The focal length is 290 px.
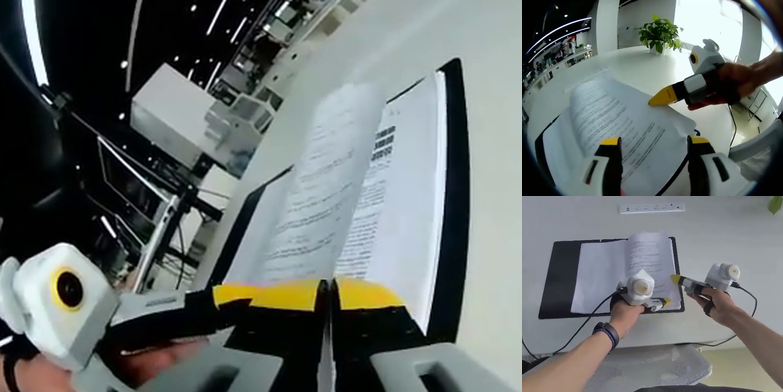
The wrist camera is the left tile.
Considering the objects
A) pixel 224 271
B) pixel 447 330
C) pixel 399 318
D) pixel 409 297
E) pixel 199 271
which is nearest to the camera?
pixel 399 318

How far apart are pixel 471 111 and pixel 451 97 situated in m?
0.030

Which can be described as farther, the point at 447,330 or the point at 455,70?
the point at 455,70

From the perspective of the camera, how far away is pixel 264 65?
4.870 m

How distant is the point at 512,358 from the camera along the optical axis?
65 mm

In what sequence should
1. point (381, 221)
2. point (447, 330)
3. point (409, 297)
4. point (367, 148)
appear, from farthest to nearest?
point (367, 148), point (381, 221), point (409, 297), point (447, 330)

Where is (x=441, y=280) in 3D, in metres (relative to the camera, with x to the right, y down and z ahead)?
(0.084, 0.045, 0.117)

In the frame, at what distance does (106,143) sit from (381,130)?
63.3 centimetres

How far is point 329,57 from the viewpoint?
2.309ft

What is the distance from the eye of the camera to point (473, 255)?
0.355ft

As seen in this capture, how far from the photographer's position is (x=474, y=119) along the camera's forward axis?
0.470ft

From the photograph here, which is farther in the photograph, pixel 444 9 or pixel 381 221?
pixel 444 9

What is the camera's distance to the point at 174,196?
2.245 ft

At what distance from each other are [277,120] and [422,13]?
21.73 inches

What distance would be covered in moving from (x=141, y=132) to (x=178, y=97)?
0.934m

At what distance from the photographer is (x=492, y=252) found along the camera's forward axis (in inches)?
3.88

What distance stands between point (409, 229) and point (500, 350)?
0.090 m

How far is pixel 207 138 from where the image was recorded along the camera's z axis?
4.506 meters

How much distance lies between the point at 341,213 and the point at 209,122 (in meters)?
4.150

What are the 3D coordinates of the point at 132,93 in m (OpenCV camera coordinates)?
(-2.329, -1.652, 4.498)

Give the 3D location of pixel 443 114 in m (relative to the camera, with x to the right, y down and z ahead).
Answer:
(0.129, -0.056, 0.171)

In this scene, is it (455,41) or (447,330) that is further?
(455,41)

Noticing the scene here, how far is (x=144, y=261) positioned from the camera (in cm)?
62.6
